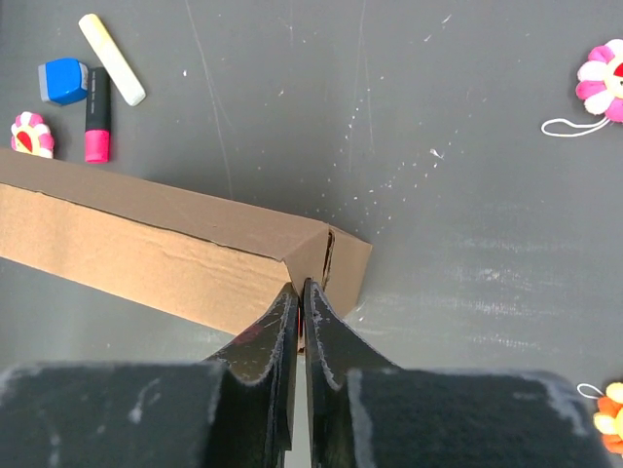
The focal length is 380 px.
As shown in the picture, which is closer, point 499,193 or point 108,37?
point 499,193

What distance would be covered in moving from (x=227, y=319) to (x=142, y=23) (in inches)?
15.51

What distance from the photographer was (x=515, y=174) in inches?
12.76

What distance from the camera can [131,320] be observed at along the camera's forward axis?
0.414 metres

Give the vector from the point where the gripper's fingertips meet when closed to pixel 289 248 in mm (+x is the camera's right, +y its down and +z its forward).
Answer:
(-6, -15, 20)

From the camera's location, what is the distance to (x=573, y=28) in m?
0.316

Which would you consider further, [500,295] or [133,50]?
[133,50]

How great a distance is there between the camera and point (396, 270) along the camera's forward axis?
34.7cm

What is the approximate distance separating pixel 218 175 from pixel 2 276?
309 millimetres

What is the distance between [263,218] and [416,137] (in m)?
0.205

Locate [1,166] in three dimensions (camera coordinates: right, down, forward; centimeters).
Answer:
(-20.2, -4.6, 24.6)

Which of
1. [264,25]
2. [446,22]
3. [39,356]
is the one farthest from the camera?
[39,356]

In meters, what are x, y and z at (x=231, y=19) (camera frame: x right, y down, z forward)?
(-0.084, -0.227, 0.393)

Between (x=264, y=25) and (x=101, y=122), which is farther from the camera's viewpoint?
(x=101, y=122)

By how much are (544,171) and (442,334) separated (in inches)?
6.46

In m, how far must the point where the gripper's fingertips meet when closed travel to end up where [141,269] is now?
0.093

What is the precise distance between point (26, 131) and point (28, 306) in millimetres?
204

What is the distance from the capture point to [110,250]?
0.197 metres

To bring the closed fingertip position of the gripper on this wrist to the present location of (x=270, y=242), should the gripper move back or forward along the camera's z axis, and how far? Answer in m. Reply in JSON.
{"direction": "forward", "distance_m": 0.025}

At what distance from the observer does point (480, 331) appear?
328 millimetres

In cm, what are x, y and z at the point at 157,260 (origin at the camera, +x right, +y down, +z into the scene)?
(-7.6, 1.2, 18.7)

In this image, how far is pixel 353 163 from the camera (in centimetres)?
35.8

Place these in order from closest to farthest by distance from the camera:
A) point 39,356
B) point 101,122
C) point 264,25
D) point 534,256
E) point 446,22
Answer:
point 534,256 → point 446,22 → point 264,25 → point 101,122 → point 39,356

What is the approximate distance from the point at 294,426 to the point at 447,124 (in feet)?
1.035

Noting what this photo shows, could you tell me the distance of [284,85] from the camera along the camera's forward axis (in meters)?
0.377

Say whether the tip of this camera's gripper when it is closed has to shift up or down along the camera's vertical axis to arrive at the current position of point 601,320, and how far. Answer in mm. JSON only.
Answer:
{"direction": "down", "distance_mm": 47}

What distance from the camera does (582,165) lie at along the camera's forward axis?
31.2cm
